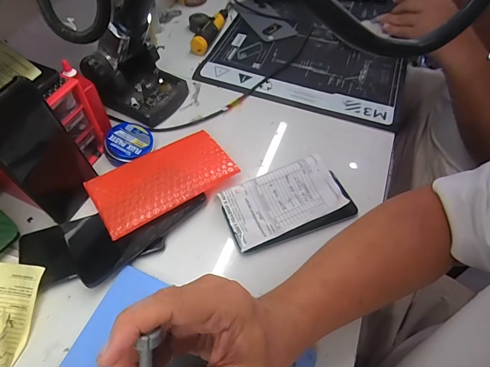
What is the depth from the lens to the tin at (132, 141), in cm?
45.8
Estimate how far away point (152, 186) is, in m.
0.411
